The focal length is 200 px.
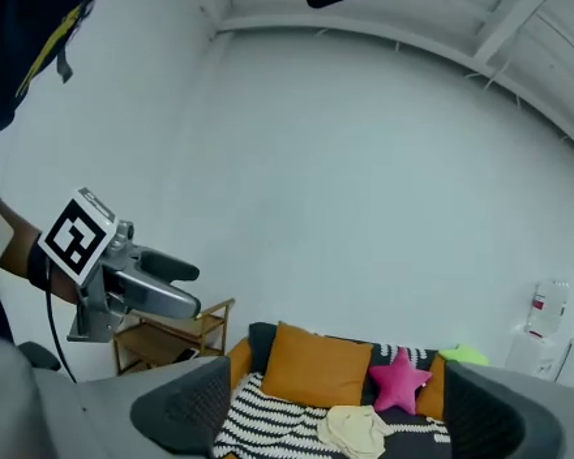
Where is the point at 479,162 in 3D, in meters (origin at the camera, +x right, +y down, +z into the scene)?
(1.266, -0.531, 0.946)

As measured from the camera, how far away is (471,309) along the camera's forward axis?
84.5 cm

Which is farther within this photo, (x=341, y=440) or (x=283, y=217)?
(x=283, y=217)

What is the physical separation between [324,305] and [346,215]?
21.26 inches

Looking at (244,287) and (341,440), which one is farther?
(244,287)

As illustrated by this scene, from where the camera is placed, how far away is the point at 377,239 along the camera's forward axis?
104.2 cm

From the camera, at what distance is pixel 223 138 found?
129.4 centimetres

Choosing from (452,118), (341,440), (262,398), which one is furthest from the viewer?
(452,118)

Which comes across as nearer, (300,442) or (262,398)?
(300,442)

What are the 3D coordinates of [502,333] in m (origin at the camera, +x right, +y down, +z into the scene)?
(1.506, 0.694, 0.743)

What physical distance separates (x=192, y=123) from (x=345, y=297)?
1.56m

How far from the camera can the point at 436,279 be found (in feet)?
3.06

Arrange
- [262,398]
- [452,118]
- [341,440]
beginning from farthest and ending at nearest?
[452,118], [262,398], [341,440]

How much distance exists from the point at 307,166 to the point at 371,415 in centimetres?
143.4

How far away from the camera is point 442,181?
39.05 inches

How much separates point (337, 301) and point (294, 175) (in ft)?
2.58

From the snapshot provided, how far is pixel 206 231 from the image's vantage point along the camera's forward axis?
4.106ft

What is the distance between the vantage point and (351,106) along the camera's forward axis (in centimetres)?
116.7

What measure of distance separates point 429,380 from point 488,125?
187.0 cm

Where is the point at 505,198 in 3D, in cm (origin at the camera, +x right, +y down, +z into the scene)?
(148.2, -29.5, 86.9)

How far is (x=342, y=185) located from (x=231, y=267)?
821 millimetres

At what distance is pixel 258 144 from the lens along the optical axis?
1247 millimetres

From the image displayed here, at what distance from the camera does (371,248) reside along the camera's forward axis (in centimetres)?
104.4
